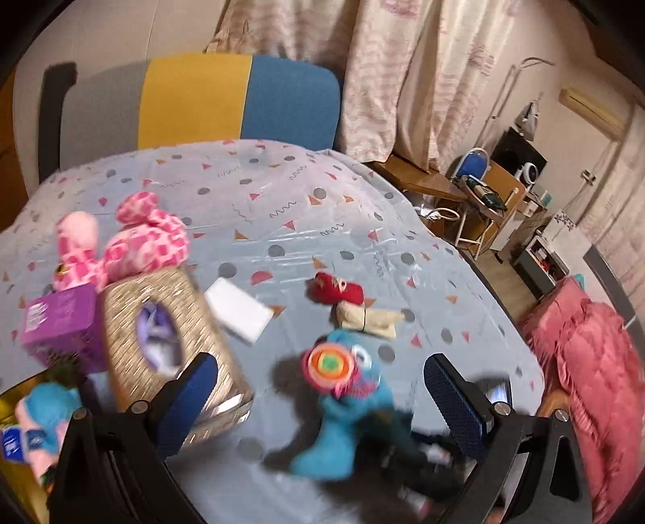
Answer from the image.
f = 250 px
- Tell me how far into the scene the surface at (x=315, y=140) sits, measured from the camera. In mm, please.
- Approx. 850 mm
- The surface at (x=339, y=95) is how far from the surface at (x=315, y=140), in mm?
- Approx. 218 mm
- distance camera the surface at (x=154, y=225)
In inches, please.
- Approx. 10.8 in
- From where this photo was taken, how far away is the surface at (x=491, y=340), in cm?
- Approx. 45.3 cm
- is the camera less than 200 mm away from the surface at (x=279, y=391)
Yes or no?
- No
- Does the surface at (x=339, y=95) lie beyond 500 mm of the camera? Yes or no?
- Yes
